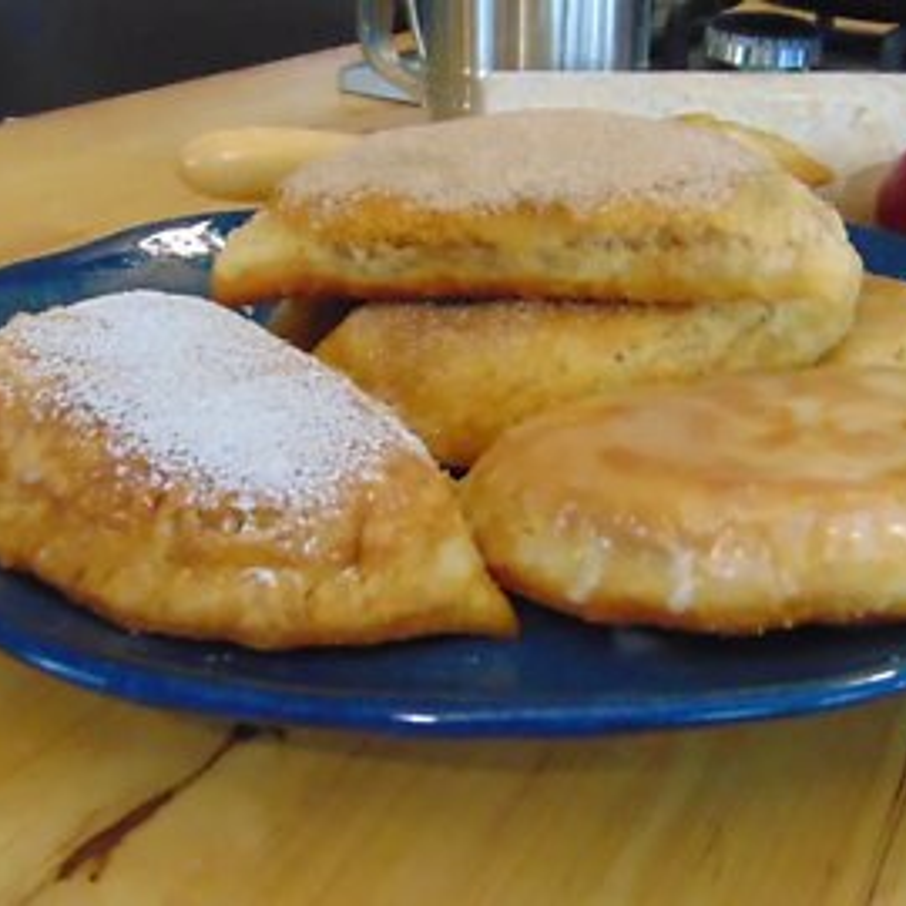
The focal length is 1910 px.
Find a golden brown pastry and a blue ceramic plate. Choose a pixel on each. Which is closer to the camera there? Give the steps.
Golden brown pastry: pixel (541, 219), depth ≈ 47.9 cm
Blue ceramic plate: pixel (555, 649), depth ≈ 40.5 cm
Comparison: 40.5 < 47.9
Answer: blue ceramic plate
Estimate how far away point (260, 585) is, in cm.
39.8
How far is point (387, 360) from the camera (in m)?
0.49
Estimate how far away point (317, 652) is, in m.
0.40
